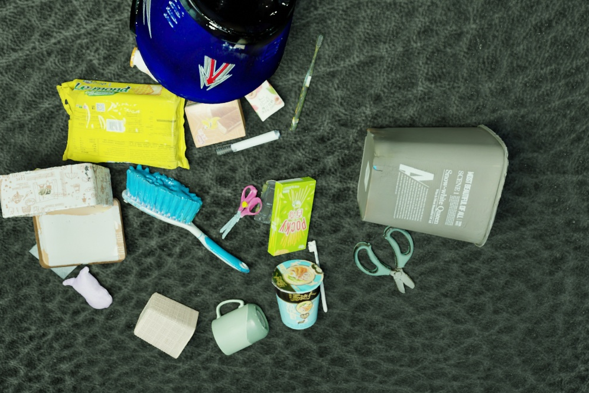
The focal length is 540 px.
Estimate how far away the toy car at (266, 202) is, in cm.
110.3
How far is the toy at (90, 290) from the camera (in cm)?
119.0
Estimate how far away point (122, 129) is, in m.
0.99
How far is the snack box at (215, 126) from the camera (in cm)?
100.4
